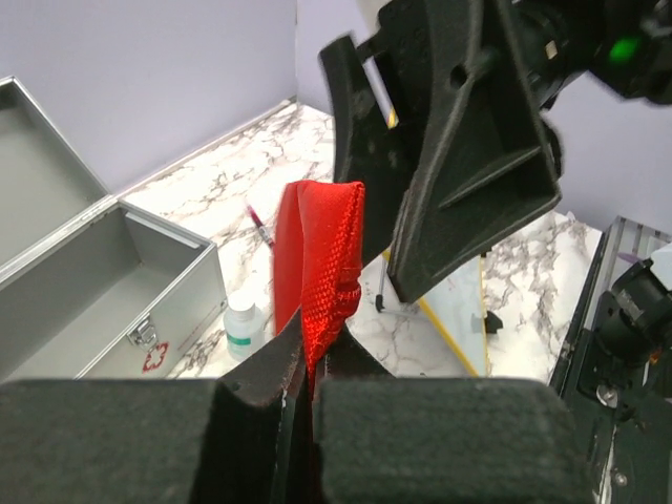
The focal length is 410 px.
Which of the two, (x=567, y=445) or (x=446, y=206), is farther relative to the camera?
(x=446, y=206)

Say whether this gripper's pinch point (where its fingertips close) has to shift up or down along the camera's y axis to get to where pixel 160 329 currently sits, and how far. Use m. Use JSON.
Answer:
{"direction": "down", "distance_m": 0.058}

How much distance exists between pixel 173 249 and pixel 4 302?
0.179m

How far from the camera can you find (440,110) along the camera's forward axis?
0.148 metres

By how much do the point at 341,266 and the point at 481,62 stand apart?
0.341 ft

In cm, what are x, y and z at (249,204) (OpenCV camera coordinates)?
(-15.6, -9.2, 71.4)

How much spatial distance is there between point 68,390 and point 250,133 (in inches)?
35.18

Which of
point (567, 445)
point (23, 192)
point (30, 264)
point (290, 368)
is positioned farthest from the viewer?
point (23, 192)

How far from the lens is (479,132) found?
0.160m

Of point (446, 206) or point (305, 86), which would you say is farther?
point (305, 86)

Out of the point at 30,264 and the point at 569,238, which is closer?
the point at 30,264

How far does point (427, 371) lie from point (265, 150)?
0.541 meters

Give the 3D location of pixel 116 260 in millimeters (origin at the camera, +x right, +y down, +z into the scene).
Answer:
(-304, 5, 555)

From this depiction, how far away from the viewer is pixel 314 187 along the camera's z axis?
113 millimetres

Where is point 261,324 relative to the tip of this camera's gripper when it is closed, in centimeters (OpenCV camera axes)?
(-8.4, 6.1, 33.3)

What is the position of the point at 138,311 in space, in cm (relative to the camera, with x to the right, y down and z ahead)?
(-26.8, 7.2, 54.3)

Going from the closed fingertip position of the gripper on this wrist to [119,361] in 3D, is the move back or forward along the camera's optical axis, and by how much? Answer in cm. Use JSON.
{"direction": "forward", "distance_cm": 24.7}

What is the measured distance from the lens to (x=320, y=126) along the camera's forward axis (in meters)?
0.912

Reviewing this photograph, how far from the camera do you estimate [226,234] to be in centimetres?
65.9

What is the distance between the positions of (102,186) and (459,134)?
1.643ft

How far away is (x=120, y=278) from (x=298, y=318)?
0.537 m

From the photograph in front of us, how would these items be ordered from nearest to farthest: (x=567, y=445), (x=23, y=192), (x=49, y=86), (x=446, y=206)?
(x=567, y=445) < (x=446, y=206) < (x=23, y=192) < (x=49, y=86)

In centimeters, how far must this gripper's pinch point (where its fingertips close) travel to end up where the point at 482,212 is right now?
7.5

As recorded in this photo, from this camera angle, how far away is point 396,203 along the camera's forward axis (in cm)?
20.7

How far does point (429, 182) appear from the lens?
14.8 cm

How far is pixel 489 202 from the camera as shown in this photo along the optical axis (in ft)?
0.544

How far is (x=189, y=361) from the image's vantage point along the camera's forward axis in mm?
504
